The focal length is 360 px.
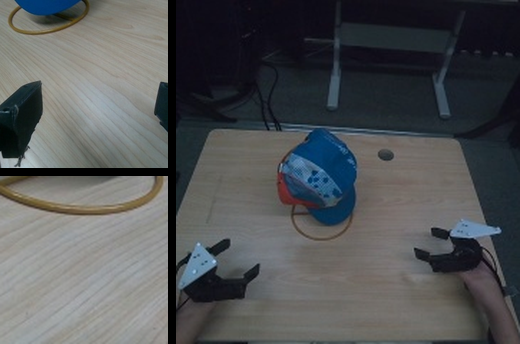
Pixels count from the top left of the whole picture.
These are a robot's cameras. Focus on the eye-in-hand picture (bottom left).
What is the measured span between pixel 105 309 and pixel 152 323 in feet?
0.08

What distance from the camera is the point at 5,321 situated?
0.17 m

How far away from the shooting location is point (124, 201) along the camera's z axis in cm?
26.9

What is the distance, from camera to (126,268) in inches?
8.30

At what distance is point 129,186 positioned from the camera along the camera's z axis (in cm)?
28.8

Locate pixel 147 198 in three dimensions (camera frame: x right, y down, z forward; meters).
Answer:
(0.045, -0.046, 0.272)

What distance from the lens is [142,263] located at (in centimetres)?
21.7

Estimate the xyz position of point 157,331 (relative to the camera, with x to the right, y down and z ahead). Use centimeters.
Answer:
(3.3, 3.4, 17.9)

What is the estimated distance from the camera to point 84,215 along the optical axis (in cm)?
24.6

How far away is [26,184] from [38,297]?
115 mm

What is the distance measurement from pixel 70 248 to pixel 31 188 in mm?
74

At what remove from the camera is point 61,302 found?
0.595 ft

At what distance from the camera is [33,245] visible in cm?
21.2

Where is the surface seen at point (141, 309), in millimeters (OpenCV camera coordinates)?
(27, 24, 188)

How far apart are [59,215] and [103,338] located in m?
0.10

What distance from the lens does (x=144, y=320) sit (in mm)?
183

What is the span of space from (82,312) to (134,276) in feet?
0.14
